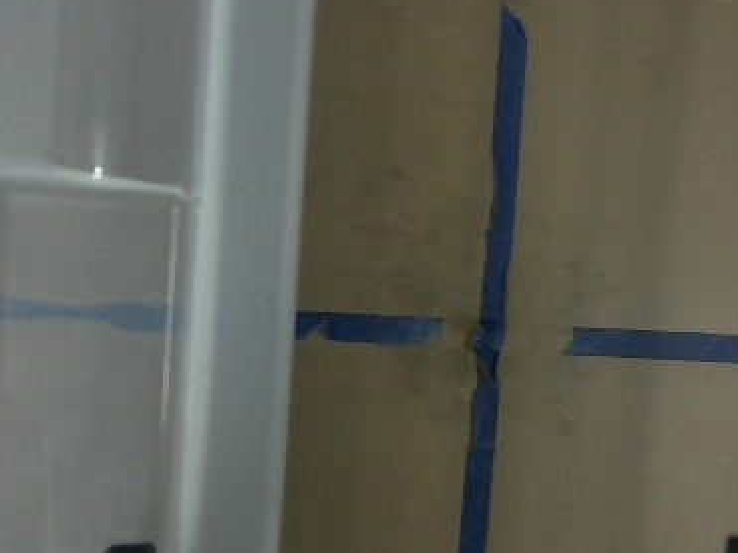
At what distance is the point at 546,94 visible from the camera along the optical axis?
31.2 centimetres

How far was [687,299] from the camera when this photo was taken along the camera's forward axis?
325 millimetres

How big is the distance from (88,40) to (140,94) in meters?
0.024

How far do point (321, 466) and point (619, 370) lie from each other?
0.110m

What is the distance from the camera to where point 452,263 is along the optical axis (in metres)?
0.318

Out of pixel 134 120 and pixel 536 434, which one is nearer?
pixel 134 120

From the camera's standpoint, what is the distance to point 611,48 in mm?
311

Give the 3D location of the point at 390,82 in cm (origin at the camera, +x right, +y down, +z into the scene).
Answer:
(0.7, -6.6, 30.8)

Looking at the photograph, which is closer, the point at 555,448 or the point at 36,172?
the point at 36,172

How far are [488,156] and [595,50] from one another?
52mm

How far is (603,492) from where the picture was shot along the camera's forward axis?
0.333 meters

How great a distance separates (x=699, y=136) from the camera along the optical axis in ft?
1.039

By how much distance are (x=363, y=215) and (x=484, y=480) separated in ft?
0.340

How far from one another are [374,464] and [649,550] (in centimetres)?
10.5

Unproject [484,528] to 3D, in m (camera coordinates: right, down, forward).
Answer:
(0.041, 0.089, 0.333)

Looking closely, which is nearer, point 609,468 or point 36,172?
point 36,172

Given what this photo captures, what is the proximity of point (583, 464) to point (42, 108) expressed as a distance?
223 millimetres

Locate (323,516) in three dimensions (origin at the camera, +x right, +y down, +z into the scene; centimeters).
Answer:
(-1.6, 8.4, 32.9)

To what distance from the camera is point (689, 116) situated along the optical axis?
12.42 inches

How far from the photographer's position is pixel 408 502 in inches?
12.98

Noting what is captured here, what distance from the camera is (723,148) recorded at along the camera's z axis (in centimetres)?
31.8
